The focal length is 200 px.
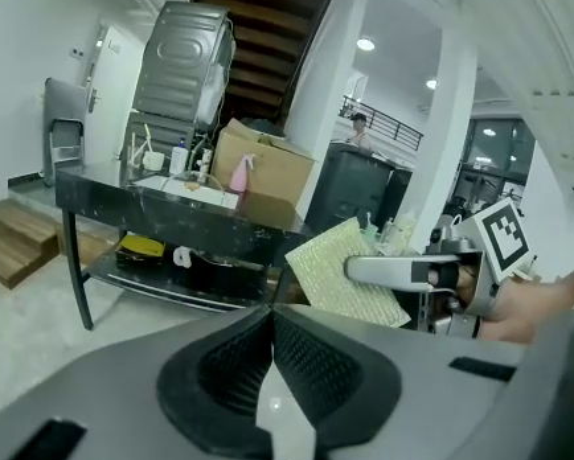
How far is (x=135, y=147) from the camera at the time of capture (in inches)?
32.31

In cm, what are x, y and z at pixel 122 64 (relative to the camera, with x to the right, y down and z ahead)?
(-223.2, -226.9, 164.9)

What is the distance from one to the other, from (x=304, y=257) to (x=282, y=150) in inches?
35.61

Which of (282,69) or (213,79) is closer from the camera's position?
(213,79)

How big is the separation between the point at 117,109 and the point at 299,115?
2590 millimetres

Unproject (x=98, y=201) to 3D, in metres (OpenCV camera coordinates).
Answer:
(-0.661, -0.087, 0.524)

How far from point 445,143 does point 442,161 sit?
137 millimetres

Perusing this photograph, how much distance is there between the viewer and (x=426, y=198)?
131.0cm

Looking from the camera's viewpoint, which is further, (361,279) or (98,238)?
(98,238)

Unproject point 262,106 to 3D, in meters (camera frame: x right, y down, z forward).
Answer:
(-0.335, -1.835, 2.618)

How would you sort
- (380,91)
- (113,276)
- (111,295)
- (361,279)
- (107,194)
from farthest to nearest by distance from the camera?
1. (380,91)
2. (111,295)
3. (113,276)
4. (107,194)
5. (361,279)

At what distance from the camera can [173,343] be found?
62 millimetres

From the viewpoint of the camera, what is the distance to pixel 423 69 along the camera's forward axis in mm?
2591

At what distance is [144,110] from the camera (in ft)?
3.280

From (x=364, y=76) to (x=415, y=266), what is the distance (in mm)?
4288

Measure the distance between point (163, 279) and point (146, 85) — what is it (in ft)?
4.131

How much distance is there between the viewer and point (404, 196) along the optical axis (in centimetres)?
152.4

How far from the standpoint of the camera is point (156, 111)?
1.024 m

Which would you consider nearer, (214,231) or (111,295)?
(214,231)

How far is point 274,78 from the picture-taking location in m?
2.141

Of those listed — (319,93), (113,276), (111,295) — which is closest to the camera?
(113,276)

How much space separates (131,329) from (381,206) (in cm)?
201.3

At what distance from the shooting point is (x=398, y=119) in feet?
11.459
